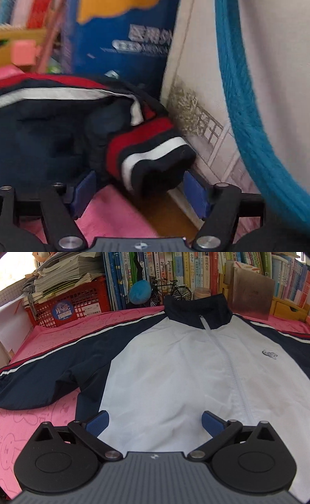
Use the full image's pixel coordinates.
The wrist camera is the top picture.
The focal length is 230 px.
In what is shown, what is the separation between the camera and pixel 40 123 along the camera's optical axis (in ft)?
0.575

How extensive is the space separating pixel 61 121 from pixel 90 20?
0.285 feet

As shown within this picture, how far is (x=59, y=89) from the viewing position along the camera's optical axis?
0.171 m

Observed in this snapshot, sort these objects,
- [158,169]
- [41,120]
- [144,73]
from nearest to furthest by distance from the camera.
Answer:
[158,169] < [41,120] < [144,73]

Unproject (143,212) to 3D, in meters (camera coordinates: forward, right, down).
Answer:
(0.173, -0.008, 0.067)

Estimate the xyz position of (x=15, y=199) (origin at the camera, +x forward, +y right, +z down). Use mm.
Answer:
(76, -53, 29)

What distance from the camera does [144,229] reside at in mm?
155

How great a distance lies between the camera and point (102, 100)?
172mm

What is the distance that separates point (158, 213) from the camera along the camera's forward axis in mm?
176

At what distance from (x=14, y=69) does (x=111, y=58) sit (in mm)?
250

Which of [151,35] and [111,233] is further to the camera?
[151,35]

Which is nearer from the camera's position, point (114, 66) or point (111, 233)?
point (111, 233)

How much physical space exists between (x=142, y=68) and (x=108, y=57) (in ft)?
0.105

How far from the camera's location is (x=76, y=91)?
0.170 meters

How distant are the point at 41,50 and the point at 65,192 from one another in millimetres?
268

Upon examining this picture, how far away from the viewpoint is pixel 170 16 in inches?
7.66

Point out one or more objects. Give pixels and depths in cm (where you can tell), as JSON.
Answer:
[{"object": "teal handle", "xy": [239, 106]}, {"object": "blue box", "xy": [123, 27], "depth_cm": 18.7}]

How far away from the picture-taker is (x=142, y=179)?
0.142 metres
